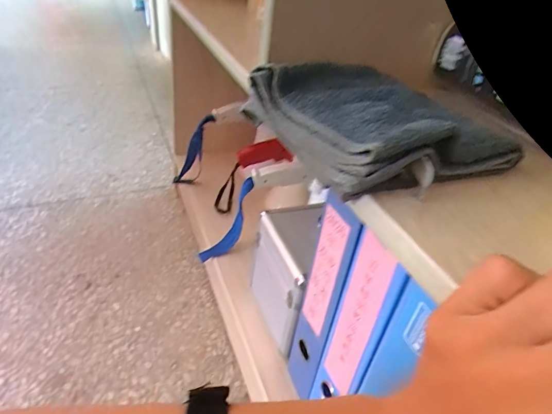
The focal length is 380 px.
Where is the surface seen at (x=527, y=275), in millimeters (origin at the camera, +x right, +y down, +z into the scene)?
(99, 27, 150)

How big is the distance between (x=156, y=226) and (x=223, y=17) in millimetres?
492

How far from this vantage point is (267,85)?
1.024 ft

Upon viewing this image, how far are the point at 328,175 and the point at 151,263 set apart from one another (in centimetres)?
64.5

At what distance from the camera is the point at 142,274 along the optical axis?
30.73 inches

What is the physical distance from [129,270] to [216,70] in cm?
54.0

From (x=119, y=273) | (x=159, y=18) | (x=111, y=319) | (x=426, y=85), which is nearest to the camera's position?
(x=426, y=85)

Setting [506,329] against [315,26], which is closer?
[506,329]

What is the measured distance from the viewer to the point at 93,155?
1.07 meters

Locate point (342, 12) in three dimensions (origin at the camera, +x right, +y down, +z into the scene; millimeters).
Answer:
(67, -197, 388)

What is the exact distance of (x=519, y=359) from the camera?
13.5 centimetres

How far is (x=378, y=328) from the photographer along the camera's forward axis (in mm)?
314

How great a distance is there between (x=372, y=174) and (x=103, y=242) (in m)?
0.76

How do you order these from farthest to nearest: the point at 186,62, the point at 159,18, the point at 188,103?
the point at 159,18, the point at 188,103, the point at 186,62

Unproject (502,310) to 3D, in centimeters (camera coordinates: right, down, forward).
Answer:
(8.9, 4.1, 15.0)

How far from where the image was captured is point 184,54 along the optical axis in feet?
2.69

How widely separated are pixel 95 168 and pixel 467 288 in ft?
3.45

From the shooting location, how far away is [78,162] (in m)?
1.07

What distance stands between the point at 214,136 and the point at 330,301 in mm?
523

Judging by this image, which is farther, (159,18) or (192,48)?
(159,18)

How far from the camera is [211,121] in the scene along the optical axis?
774 mm

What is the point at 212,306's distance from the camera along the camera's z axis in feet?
2.38
